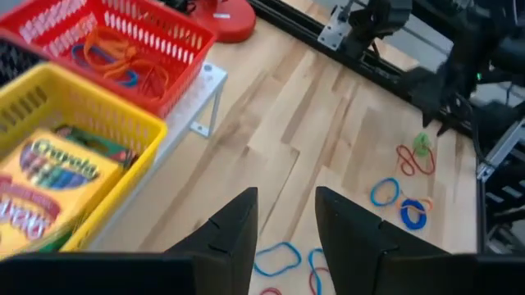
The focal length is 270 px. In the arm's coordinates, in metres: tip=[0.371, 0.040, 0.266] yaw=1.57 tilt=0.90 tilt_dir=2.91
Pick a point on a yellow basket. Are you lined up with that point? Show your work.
Yellow basket: pixel (50, 98)
Where the gripper would land if it went straight down: (215, 268)
Error right in the image: about -0.165 m
Error up in the image: about 0.109 m
Image right, in the arm's axes = (cos(yaw), sin(yaw)) = (cos(1.57), sin(1.57)) = (0.001, 1.000)
Image up, in the arm's axes = (-sin(yaw), cos(yaw)) = (-1.000, 0.001)
Move = error right * image right + error up * image up = -0.165 * (0.001, 1.000) + 0.109 * (-1.000, 0.001) = (-0.109, -0.165) m
Goal = tip + move = (0.371, 0.040) + (-0.109, -0.165) = (0.262, -0.125) m
Distance to move = sqrt((-0.109)^2 + (-0.165)^2) = 0.198 m
Lined up (within 0.02 m)? 0.198 >= 0.02, so no
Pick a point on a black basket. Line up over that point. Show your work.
Black basket: pixel (19, 60)
Where the gripper would land if it went straight down: (215, 268)
Error right in the image: about -0.195 m
Error up in the image: about 0.138 m
Image right, in the arm's axes = (cos(yaw), sin(yaw)) = (cos(1.57), sin(1.57)) = (0.001, 1.000)
Image up, in the arm's axes = (-sin(yaw), cos(yaw)) = (-1.000, 0.001)
Move = error right * image right + error up * image up = -0.195 * (0.001, 1.000) + 0.138 * (-1.000, 0.001) = (-0.138, -0.195) m
Goal = tip + move = (0.371, 0.040) + (-0.138, -0.195) = (0.233, -0.155) m
Distance to move = sqrt((-0.138)^2 + (-0.195)^2) = 0.239 m
Lined up before moving (within 0.02 m)? 0.239 >= 0.02, so no
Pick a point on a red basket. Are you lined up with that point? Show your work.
Red basket: pixel (170, 40)
Where the gripper would land if it went straight down: (215, 268)
Error right in the image: about -0.087 m
Error up in the image: about 0.212 m
Image right, in the arm's axes = (cos(yaw), sin(yaw)) = (cos(1.57), sin(1.57)) = (0.001, 1.000)
Image up, in the arm's axes = (-sin(yaw), cos(yaw)) = (-1.000, 0.001)
Move = error right * image right + error up * image up = -0.087 * (0.001, 1.000) + 0.212 * (-1.000, 0.001) = (-0.212, -0.087) m
Goal = tip + move = (0.371, 0.040) + (-0.212, -0.087) = (0.159, -0.047) m
Distance to move = sqrt((-0.212)^2 + (-0.087)^2) = 0.229 m
Lined up (within 0.02 m)? 0.229 >= 0.02, so no
